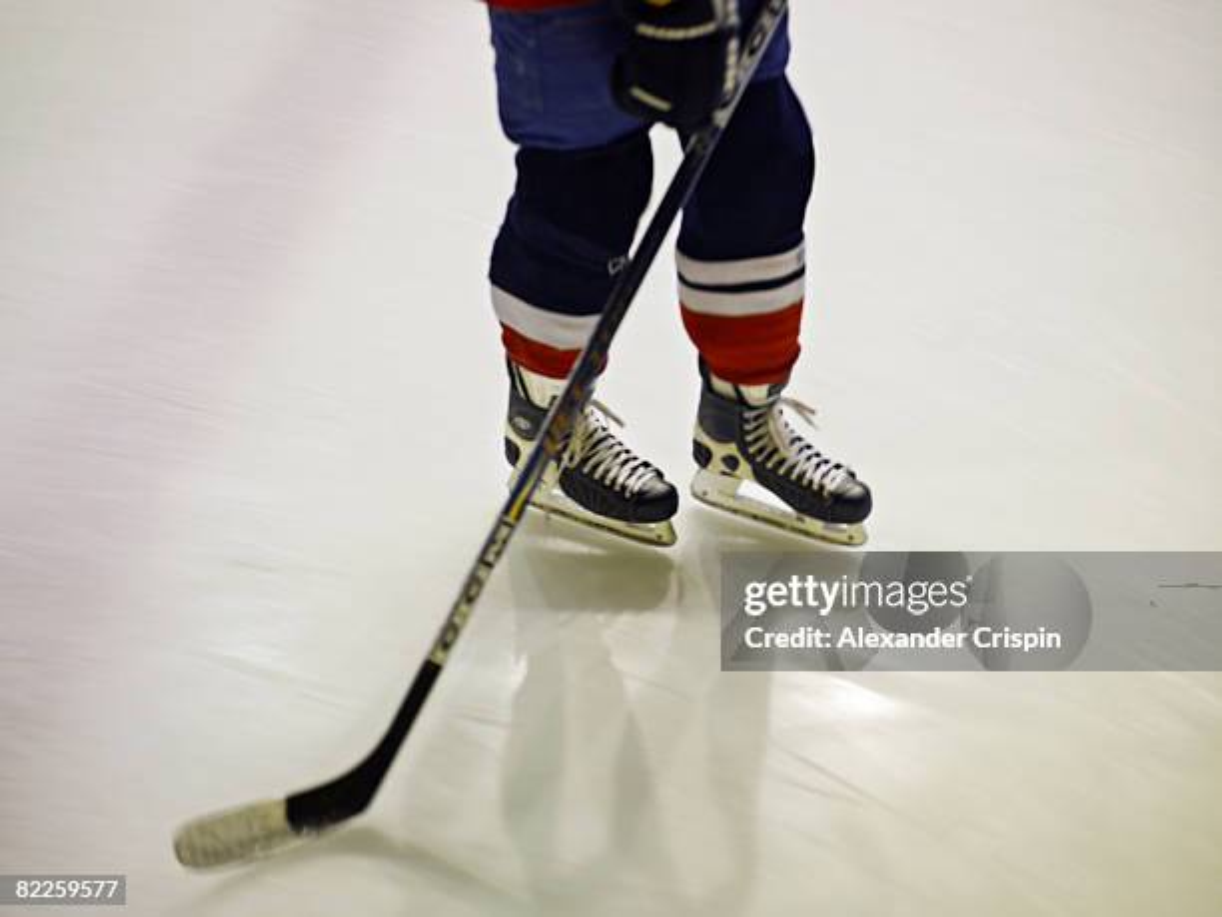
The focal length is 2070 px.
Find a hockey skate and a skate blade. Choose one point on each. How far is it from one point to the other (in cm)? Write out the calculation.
Hockey skate: at (590, 468), depth ≈ 304.9 cm
Skate blade: at (771, 514), depth ≈ 311.1 cm
Gap across the image ≈ 28.1 cm
Depth gap = 311.1 − 304.9 = 6.2 cm
Distance = √(gap across the image² + depth gap²) = √(28.1² + 6.2²) = 28.8 cm
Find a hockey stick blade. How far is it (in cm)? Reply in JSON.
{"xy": [234, 836], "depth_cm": 262.9}
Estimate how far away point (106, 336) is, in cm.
339.3
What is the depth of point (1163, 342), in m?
3.428
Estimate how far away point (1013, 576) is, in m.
3.040
